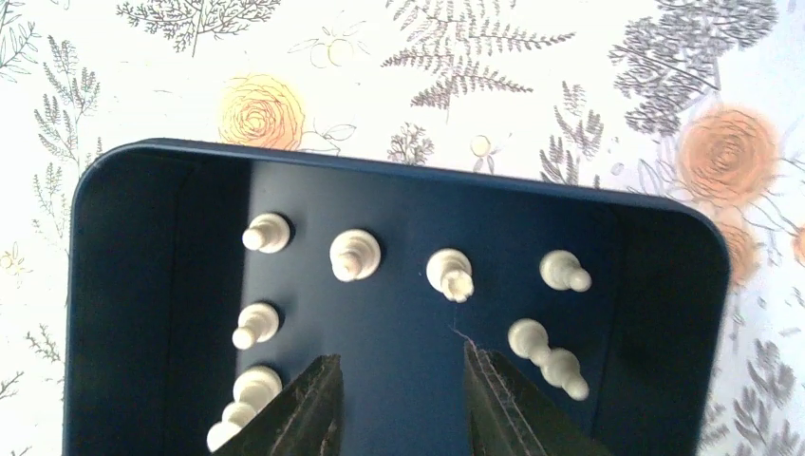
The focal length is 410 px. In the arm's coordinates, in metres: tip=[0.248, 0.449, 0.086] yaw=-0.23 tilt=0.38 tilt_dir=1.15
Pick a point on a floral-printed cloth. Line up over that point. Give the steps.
Floral-printed cloth: pixel (629, 95)
Going straight down, the gripper lands at: (401, 301)
Gap right in the image: about 0.094 m
Gap up in the image: about 0.084 m
Image right, in the arm's axes = (cos(yaw), sin(yaw)) = (cos(-0.23), sin(-0.23)) = (0.974, -0.228)
Image up, in the arm's axes = (-sin(yaw), cos(yaw)) = (0.228, 0.974)
Move = gap right * image right + gap up * image up = 0.094 * (0.974, -0.228) + 0.084 * (0.228, 0.974) = (0.111, 0.060) m
Goal = tip + move = (0.248, 0.449) + (0.111, 0.060) = (0.359, 0.509) m
Distance to move = sqrt(0.111^2 + 0.060^2) = 0.126 m
Lined up before the move (within 0.02 m)? 0.126 >= 0.02, so no
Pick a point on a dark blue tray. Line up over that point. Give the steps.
Dark blue tray: pixel (166, 275)
Going straight down, the gripper lands at: (401, 301)
Gap right in the image: about -0.093 m
Gap up in the image: about 0.013 m
Image right, in the arm's axes = (cos(yaw), sin(yaw)) = (cos(-0.23), sin(-0.23)) = (0.974, -0.228)
Image up, in the arm's axes = (-sin(yaw), cos(yaw)) = (0.228, 0.974)
Move = gap right * image right + gap up * image up = -0.093 * (0.974, -0.228) + 0.013 * (0.228, 0.974) = (-0.088, 0.034) m
Goal = tip + move = (0.248, 0.449) + (-0.088, 0.034) = (0.160, 0.483) m
Distance to move = sqrt((-0.088)^2 + 0.034^2) = 0.094 m
Lined up before the move (within 0.02 m)? 0.094 >= 0.02, so no
